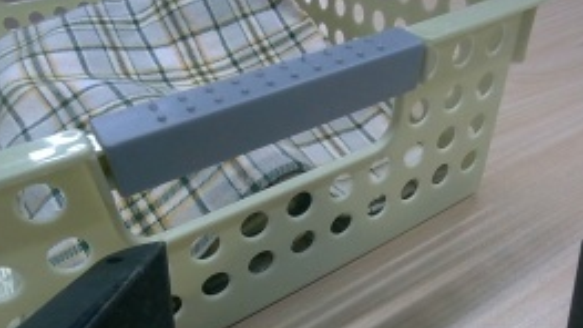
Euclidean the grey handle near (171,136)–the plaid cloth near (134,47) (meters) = 0.16
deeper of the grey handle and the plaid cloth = plaid cloth
